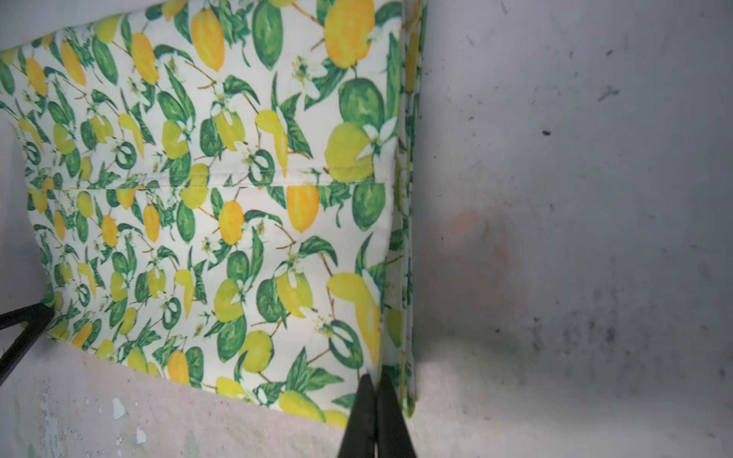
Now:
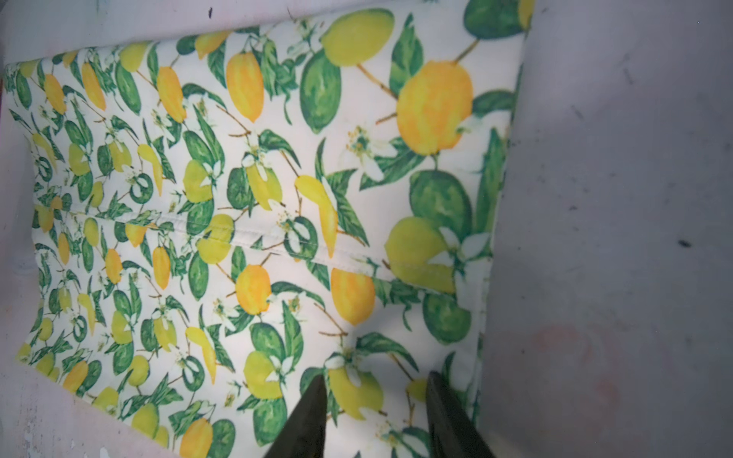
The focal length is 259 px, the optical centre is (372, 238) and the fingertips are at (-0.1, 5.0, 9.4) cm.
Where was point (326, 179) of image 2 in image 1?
[280, 107]
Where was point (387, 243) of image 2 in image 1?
[326, 151]
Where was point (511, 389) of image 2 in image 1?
[435, 269]
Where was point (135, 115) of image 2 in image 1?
[113, 85]
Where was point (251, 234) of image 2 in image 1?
[222, 175]
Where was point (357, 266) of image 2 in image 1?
[304, 178]
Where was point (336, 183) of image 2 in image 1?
[286, 109]
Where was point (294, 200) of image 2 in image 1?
[254, 136]
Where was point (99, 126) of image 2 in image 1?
[80, 103]
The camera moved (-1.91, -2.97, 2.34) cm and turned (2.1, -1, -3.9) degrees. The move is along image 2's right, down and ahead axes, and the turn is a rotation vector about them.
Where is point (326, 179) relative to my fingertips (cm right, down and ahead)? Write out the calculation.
Same point in image 1: (280, 107)
Lens distortion: small, but non-square pixels can throw off triangulation
Depth by eye ≈ 9.9 cm
Right of the camera ≈ -1.7 cm
Down from the camera ≈ -2.1 cm
From the fingertips = (right, down, depth) − fingertips = (-1.7, -2.1, 9.9) − (-0.1, 5.0, 9.4) = (-1.6, -7.1, 0.5) cm
If I closed now, would that point be between the fingertips? no
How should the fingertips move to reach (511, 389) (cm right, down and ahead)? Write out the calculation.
Same point in image 1: (435, 269)
Lens distortion: small
Without the rotation = (435, 269) rotated by (-2.1, 1, 3.9) degrees = (438, 283)
Disparity in y = 283 − 389 = -106 px
Pixels from centre = 283 − 238 = 45 px
Depth = (focal length × move down − pixels from centre × move ahead) / disparity = (259 × (-2.97) − 45 × 2.34) / (-106) = (-769.23 − 105.3) / (-106) = -874.53 / (-106) = 8.3 cm
Right of the camera ≈ 4.4 cm
Down from the camera ≈ 4.5 cm
From the fingertips = (right, down, depth) − fingertips = (4.4, 4.5, 8.3) − (-0.1, 5.0, 9.4) = (4.5, -0.5, -1.1) cm
If I closed now, would that point be between the fingertips? maybe
